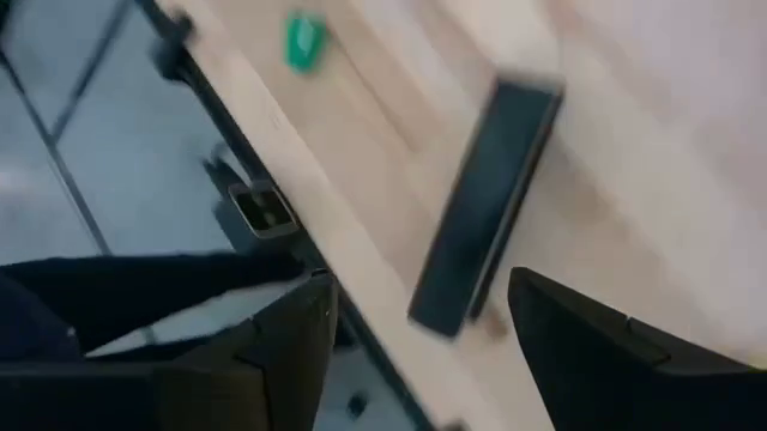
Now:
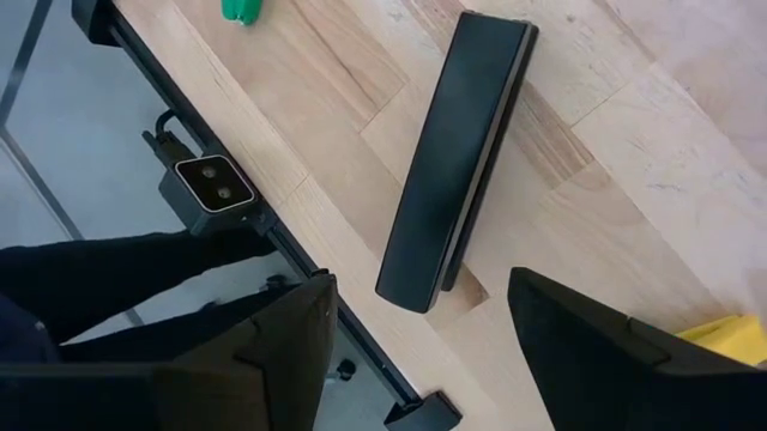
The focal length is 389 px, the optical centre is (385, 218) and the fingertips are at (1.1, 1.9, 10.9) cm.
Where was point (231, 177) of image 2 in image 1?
[278, 206]
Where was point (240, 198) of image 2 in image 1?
[283, 226]
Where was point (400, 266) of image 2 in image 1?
[433, 292]
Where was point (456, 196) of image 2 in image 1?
[486, 233]
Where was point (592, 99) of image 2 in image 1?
[614, 150]
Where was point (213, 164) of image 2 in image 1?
[263, 193]
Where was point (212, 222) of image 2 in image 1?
[258, 245]
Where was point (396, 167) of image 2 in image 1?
[431, 205]
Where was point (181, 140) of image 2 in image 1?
[233, 169]
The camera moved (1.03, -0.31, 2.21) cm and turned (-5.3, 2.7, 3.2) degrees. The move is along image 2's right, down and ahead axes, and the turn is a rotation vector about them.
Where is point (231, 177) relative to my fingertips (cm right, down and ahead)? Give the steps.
Same point in image 1: (278, 206)
Lens distortion: small
Without the rotation = (278, 206) rotated by (5.3, -2.7, -3.2) degrees = (256, 176)
Shift in x = 256 − 231 = 25 px
Pixels from centre = 256 − 385 = -129 px
Depth = (focal length × move right − pixels from centre × move ahead) / shift = (389 × 1.03 − (-129) × 2.21) / 25 = (400.67 − (-285.09)) / 25 = 685.76 / 25 = 27.4 cm
Right of the camera = (x − centre x) × depth / focal length = (231 − 385) × 27.4 / 389 = -10.8 cm
Down from the camera = (y − centre y) × depth / focal length = (177 − 218) × 27.4 / 389 = -2.9 cm
Offset = (right, down, depth) − fingertips = (-10.8, -2.9, 27.4) − (1.1, 1.9, 10.9) = (-11.9, -4.8, 16.5) cm
If I closed now, would that point be between the fingertips? no
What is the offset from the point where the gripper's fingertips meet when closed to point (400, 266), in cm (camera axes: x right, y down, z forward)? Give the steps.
Same point in image 1: (433, 292)
Lens distortion: small
Without the rotation = (433, 292) rotated by (5.3, -2.7, -3.2) degrees = (417, 253)
Shift in x = 417 − 400 = 17 px
Pixels from centre = 417 − 385 = 32 px
Depth = (focal length × move right − pixels from centre × move ahead) / shift = (389 × 1.03 − 32 × 2.21) / 17 = (400.67 − 70.72) / 17 = 329.95 / 17 = 19.4 cm
Right of the camera = (x − centre x) × depth / focal length = (400 − 385) × 19.4 / 389 = 0.7 cm
Down from the camera = (y − centre y) × depth / focal length = (266 − 218) × 19.4 / 389 = 2.4 cm
Offset = (right, down, depth) − fingertips = (0.7, 2.4, 19.4) − (1.1, 1.9, 10.9) = (-0.4, 0.5, 8.5) cm
If I closed now, would that point be between the fingertips? no
